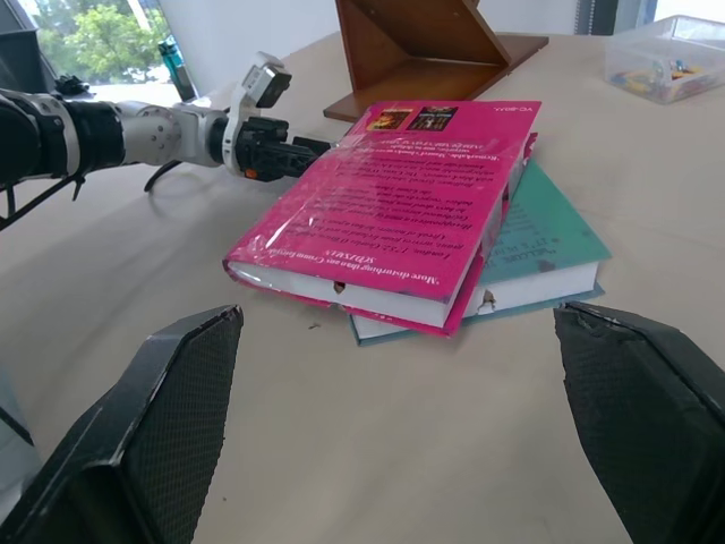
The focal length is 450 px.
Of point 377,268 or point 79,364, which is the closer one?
point 377,268

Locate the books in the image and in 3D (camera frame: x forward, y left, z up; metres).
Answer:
[397,204], at (0.308, -0.028, 0.048)

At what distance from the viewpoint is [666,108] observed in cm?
42.4

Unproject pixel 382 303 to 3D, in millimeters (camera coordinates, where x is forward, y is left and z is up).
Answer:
(257, -15, -17)

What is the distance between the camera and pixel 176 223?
475 millimetres

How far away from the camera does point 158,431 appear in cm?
6.3

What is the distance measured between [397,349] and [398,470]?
0.079 m

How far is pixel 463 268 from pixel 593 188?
0.177 m

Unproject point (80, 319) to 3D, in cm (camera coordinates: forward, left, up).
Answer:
(38.6, 24.0, -3.9)

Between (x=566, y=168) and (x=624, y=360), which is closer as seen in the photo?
(x=624, y=360)

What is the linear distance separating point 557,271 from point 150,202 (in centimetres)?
45.3

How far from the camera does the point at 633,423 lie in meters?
0.071

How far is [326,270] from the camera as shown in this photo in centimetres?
27.2

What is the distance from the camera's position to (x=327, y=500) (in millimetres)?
222

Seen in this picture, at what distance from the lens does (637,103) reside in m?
0.440

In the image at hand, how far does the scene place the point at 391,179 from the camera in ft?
1.097

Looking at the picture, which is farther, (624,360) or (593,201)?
(593,201)

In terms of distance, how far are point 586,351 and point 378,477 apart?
0.541 ft
